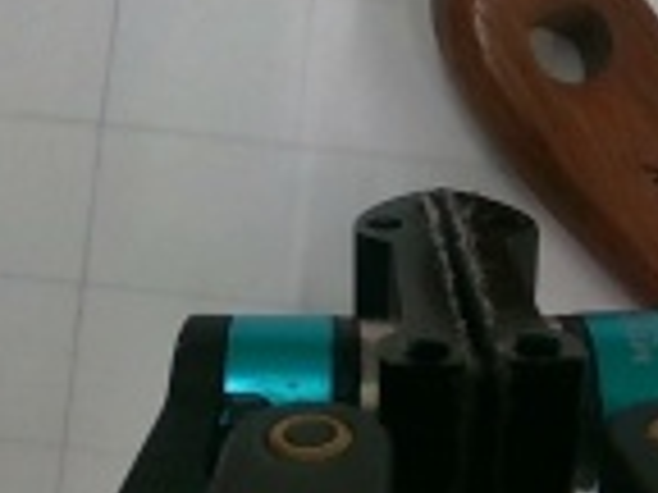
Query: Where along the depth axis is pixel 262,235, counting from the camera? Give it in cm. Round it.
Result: About 12 cm.
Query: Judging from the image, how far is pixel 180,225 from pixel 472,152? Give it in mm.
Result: About 37 mm.
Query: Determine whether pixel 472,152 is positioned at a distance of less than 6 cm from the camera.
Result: No.
